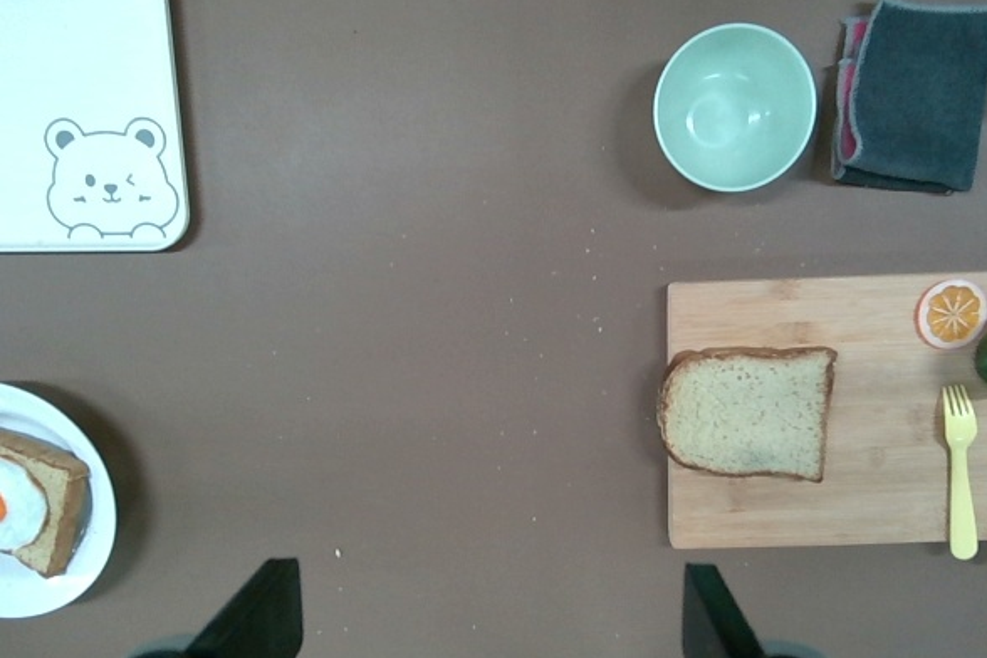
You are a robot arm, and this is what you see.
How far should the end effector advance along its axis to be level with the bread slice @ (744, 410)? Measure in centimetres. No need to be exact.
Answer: 37 cm.
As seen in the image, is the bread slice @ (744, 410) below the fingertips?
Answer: No.
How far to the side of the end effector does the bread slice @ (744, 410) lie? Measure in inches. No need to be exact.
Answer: Right 7 in.
